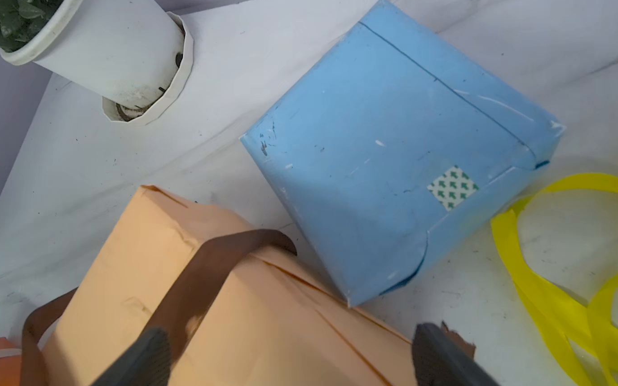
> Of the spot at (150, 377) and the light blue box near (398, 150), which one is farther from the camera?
the light blue box near (398, 150)
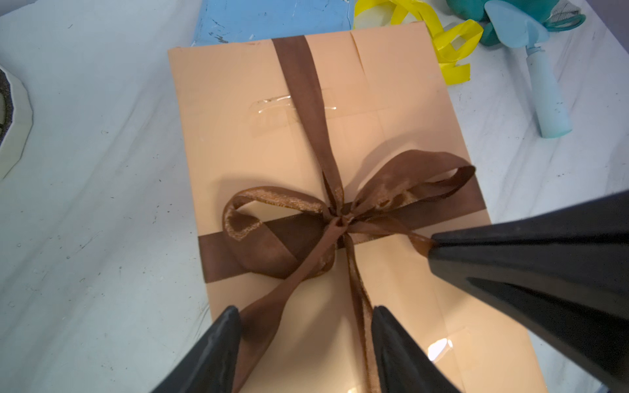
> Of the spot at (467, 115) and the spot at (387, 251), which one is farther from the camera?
the spot at (467, 115)
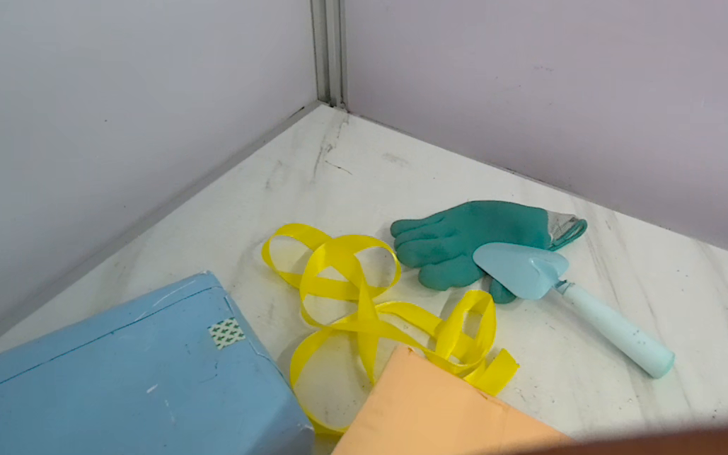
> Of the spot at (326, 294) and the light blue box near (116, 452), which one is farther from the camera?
the spot at (326, 294)
